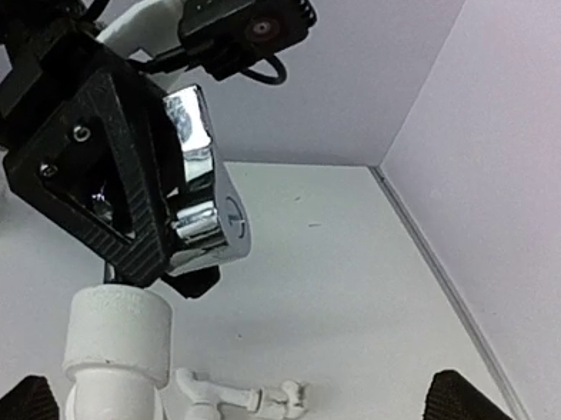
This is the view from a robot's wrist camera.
Operator: Reading the photo as a north-up map, which of the chrome faucet seen at (199, 195) or the elbow seen at (116, 376) would you reach first when walking in from its northern edge?
A) the chrome faucet
B) the elbow
Robot: A) the chrome faucet
Operator: After turning the picture upside down, would the elbow seen at (116, 376) end up nearer the top edge than the chrome faucet seen at (199, 195)?
A) no
B) yes
Robot: B) yes
Operator: Rotating the image by a half turn, which half holds the elbow seen at (116, 376), right or left?
A) left
B) right
Robot: B) right
Operator: Is it false that the elbow seen at (116, 376) sits left of the photo's centre?
A) yes
B) no
Robot: B) no
